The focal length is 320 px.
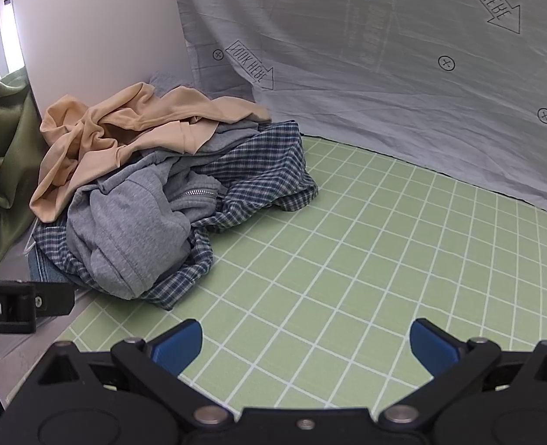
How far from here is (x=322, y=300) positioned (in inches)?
12.79

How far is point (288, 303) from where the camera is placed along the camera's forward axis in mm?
327

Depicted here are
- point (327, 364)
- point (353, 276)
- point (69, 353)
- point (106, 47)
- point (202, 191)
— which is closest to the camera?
point (69, 353)

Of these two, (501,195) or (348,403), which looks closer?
(348,403)

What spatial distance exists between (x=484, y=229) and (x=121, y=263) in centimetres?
44.9

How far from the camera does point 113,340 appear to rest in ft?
0.994

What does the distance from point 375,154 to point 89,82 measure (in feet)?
1.855

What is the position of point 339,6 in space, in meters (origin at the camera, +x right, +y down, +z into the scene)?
(0.102, -0.379, 0.468)

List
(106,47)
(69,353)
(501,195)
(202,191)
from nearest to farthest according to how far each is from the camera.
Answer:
(69,353) < (202,191) < (501,195) < (106,47)

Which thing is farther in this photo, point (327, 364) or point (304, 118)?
point (304, 118)

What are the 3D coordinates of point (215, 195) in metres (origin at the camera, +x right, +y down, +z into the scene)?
(-0.074, -0.035, 0.408)

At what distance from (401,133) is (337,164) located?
141mm

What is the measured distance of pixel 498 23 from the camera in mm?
333

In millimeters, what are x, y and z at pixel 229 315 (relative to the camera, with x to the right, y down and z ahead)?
(-46, 94, 321)

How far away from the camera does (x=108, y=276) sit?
0.275 meters

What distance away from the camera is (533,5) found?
0.900ft

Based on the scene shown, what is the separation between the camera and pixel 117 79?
0.568 metres

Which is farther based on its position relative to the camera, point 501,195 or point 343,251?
point 501,195

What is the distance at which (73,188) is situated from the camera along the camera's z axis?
0.352 meters

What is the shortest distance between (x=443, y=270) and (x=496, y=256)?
0.089 metres

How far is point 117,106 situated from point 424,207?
49.0 centimetres

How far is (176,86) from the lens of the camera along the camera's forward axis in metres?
0.554

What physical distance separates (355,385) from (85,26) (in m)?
0.716
